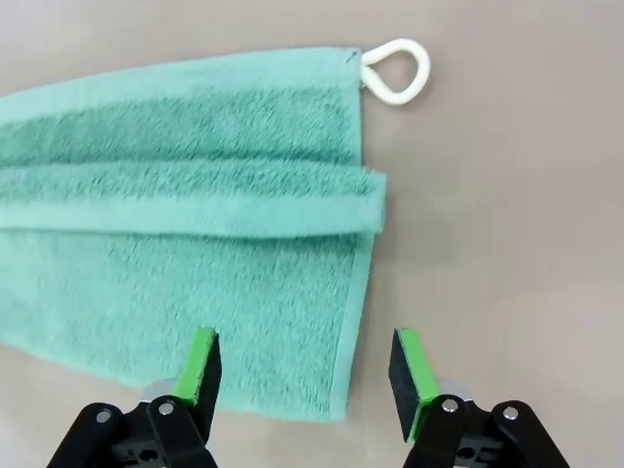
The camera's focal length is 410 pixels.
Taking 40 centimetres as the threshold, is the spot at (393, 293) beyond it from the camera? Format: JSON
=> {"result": false}
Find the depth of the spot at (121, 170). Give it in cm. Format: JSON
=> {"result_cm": 19.1}
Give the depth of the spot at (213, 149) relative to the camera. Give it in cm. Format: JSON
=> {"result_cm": 18.6}
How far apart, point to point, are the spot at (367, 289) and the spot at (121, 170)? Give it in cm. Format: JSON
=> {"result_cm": 13.6}
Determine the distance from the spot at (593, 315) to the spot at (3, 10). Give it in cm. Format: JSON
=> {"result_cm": 41.2}
